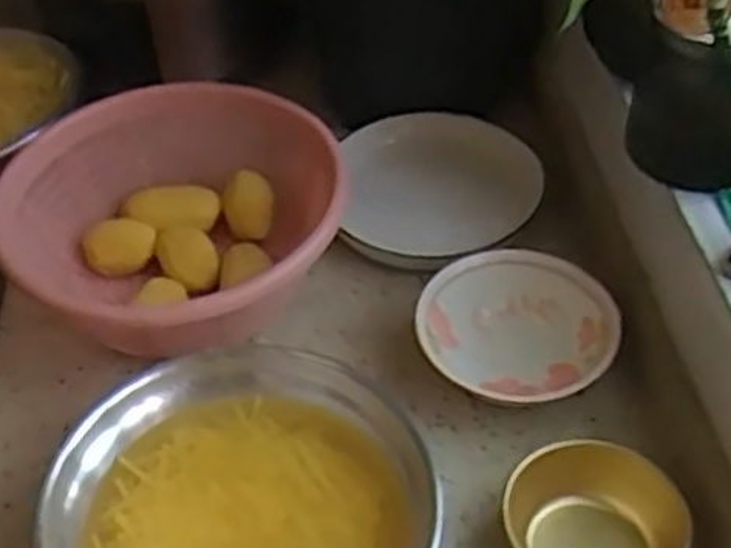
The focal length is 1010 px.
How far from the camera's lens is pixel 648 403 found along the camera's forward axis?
2.499ft

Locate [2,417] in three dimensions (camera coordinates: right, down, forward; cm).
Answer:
(-29.0, 11.5, 78.7)

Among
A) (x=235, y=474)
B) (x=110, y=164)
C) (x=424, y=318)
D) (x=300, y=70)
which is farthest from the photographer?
(x=300, y=70)

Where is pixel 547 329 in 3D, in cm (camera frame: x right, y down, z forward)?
(14.6, 4.5, 82.9)

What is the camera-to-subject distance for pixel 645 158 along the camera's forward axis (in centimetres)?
78.2

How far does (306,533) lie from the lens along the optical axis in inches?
26.22

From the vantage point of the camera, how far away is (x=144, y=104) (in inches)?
36.20

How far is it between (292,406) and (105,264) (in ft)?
0.838

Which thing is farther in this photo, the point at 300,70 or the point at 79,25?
the point at 300,70

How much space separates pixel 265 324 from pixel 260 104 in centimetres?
19.7

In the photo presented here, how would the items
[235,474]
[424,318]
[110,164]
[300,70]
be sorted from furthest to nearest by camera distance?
[300,70] > [110,164] > [424,318] > [235,474]

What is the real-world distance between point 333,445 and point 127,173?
0.359 m

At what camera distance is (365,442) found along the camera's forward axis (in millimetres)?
712

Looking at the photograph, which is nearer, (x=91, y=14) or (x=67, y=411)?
(x=67, y=411)

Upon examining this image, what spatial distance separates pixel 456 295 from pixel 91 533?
34.3 centimetres

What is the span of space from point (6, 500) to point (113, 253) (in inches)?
9.30

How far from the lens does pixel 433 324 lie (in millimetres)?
800

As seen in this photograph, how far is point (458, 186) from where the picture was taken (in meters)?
0.973

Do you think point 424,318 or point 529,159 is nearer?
point 424,318

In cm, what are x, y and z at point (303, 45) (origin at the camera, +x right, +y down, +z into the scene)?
(-8.1, -29.9, 132.4)

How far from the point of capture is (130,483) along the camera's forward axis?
69.5 centimetres

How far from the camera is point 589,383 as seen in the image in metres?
0.758

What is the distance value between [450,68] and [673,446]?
62.1 centimetres
